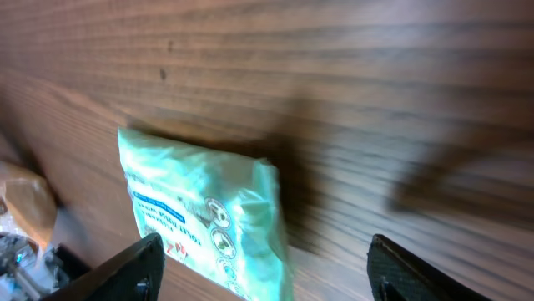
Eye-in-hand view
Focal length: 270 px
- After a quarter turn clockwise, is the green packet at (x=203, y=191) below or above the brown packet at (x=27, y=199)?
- below
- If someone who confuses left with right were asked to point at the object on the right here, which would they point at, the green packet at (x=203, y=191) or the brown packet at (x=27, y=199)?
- the brown packet
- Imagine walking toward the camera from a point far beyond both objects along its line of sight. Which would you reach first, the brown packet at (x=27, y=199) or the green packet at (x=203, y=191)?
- the brown packet
